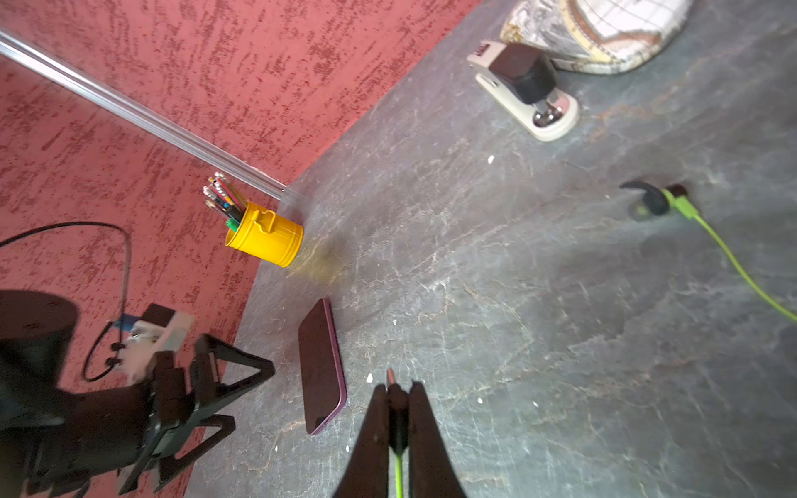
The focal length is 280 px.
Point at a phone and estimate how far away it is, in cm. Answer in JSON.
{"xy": [319, 353], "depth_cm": 36.1}
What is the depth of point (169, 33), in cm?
50.4
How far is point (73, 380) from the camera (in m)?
0.503
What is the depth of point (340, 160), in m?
0.579
